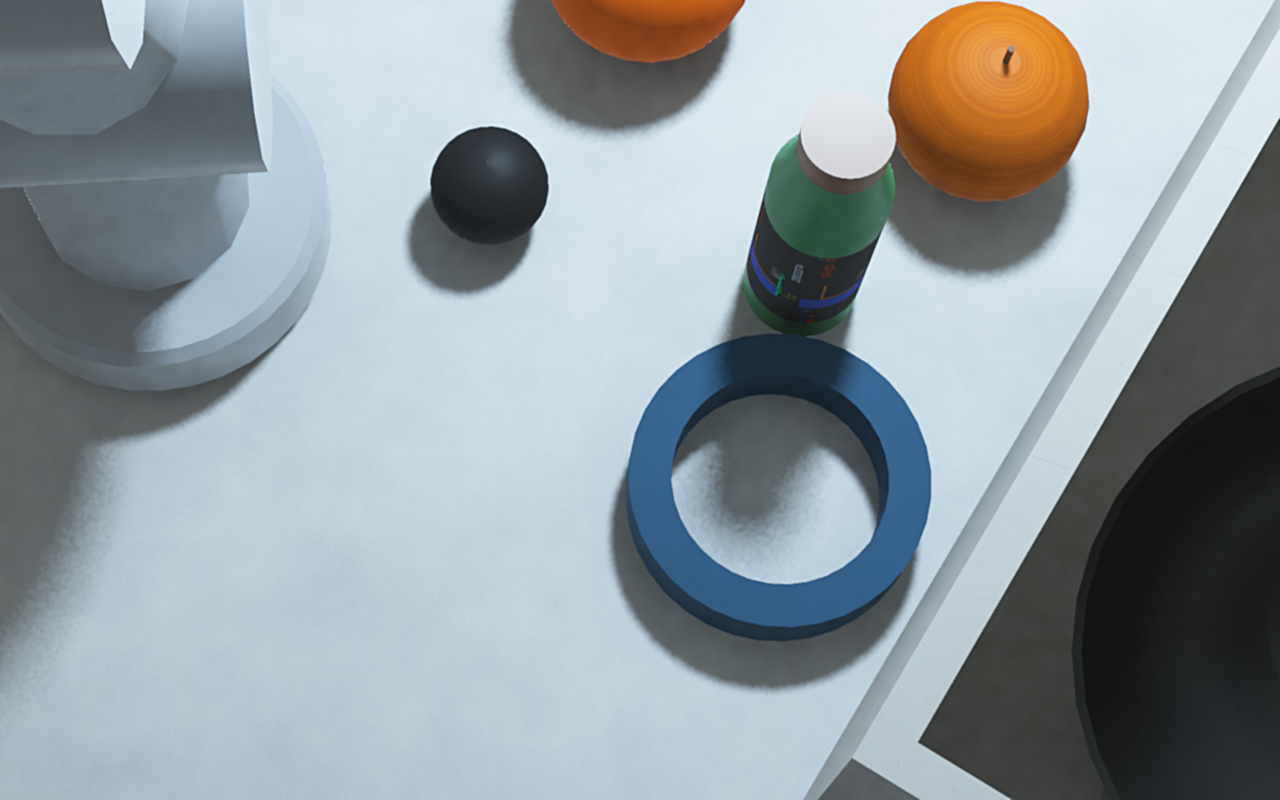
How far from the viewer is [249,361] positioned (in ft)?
2.85

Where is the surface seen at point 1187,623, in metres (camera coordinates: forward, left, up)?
(0.767, -0.172, -0.070)

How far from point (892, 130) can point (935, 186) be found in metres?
0.12

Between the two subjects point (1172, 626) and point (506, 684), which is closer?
point (1172, 626)

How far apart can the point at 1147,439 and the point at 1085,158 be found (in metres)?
0.11

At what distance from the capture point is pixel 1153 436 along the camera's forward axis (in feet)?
2.89

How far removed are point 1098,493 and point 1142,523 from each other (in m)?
0.13

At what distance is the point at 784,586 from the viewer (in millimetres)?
835

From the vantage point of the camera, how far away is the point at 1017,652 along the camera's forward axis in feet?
2.80

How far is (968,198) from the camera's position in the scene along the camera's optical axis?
34.80 inches

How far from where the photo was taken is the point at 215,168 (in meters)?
0.73

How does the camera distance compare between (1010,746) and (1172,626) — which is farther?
(1010,746)

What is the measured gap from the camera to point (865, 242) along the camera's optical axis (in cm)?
80.8

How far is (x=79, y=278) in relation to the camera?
2.769 feet

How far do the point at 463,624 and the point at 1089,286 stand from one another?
0.861 feet

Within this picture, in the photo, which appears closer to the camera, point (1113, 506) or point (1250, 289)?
point (1113, 506)

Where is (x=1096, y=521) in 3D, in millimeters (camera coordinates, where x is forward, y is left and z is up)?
(870, -163, -43)
